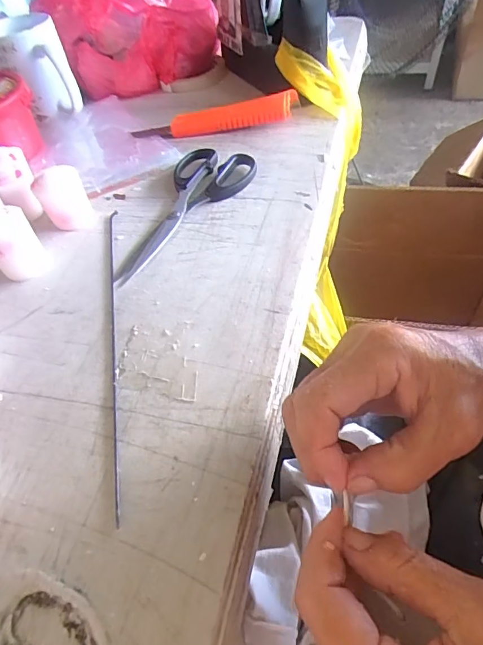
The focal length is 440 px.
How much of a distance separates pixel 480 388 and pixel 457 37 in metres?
1.932

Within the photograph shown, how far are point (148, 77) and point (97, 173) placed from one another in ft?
0.670

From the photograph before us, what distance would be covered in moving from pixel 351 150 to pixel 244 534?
0.448 m

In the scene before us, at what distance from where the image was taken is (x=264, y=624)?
0.912 ft

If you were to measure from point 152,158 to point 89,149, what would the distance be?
8.8 cm

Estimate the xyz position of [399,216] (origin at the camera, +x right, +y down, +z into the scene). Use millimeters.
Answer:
(257, -173, 709)

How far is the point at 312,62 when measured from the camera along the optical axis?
1.461ft

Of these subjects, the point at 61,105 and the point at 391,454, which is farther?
the point at 61,105

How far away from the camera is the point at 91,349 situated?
28.5 cm

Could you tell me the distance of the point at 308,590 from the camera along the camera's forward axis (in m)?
0.161

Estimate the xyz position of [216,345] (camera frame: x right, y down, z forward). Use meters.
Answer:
(-0.016, 0.015, 0.280)

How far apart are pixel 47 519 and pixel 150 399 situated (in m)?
0.080

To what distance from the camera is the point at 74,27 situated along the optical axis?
0.552 m

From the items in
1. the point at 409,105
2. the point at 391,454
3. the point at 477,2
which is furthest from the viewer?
the point at 409,105

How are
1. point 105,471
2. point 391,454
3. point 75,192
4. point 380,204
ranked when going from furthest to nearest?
point 380,204
point 75,192
point 105,471
point 391,454

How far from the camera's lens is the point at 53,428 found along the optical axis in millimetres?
252

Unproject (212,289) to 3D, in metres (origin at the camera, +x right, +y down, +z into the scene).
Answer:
(-0.021, -0.024, 0.311)

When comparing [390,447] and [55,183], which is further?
[55,183]

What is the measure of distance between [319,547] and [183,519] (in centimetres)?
7.2

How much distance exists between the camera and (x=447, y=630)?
0.153m

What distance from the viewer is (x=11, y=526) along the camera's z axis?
0.220m

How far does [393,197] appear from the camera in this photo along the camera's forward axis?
677 millimetres

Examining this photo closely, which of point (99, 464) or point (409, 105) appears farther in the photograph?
point (409, 105)
